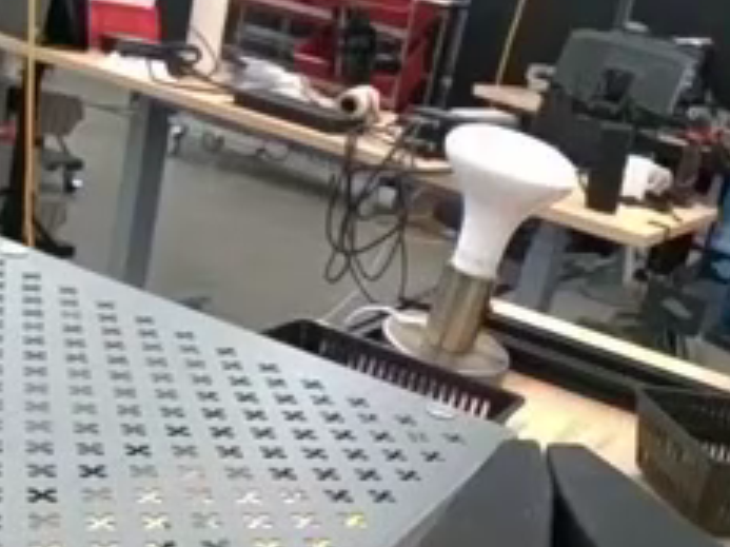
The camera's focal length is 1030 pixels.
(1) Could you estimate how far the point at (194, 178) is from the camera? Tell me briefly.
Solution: 4.62 m or so.
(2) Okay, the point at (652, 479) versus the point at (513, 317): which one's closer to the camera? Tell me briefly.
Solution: the point at (652, 479)
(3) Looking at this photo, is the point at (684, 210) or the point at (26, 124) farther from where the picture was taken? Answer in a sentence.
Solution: The point at (26, 124) is the more distant one.
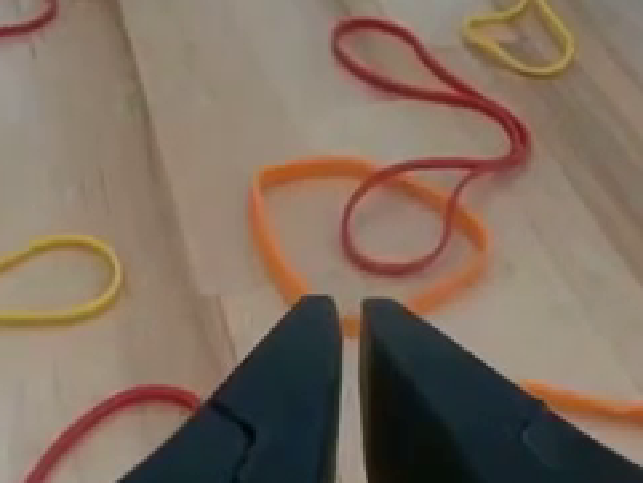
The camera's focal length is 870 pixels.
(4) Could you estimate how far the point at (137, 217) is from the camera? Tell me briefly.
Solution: 0.22 m or so.
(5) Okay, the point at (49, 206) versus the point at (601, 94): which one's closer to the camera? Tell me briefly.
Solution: the point at (49, 206)
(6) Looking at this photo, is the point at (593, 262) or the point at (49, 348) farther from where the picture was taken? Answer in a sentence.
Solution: The point at (593, 262) is the more distant one.
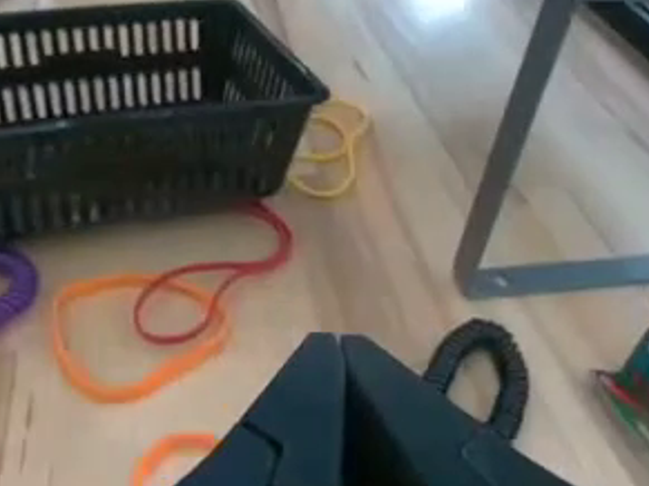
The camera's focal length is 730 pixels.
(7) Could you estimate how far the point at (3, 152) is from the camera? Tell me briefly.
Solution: 0.24 m or so.
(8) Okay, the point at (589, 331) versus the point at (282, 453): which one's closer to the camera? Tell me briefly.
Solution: the point at (282, 453)
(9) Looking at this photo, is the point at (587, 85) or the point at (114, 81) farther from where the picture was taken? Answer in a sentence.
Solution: The point at (587, 85) is the more distant one.
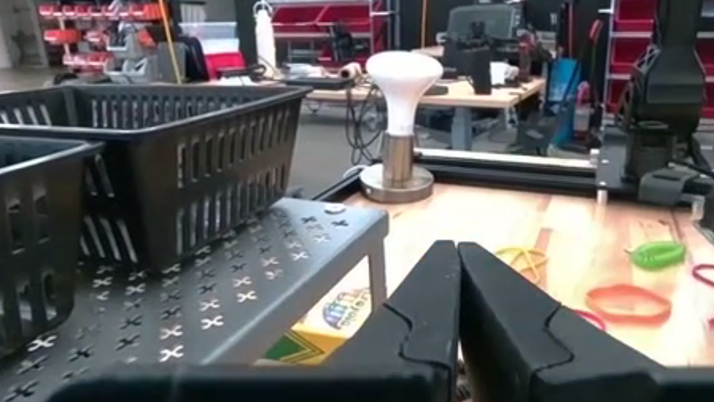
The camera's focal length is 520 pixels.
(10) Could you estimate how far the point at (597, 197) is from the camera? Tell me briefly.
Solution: 0.62 m or so.
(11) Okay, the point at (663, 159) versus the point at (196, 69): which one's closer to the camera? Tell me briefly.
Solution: the point at (663, 159)
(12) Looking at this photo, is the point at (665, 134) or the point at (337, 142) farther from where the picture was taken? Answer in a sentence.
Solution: The point at (337, 142) is the more distant one.
